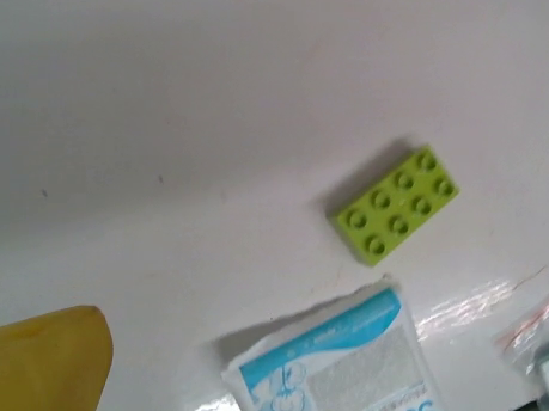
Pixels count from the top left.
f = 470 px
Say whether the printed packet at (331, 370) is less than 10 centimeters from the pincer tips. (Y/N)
N
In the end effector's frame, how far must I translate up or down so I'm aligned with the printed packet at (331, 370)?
12.6 centimeters down
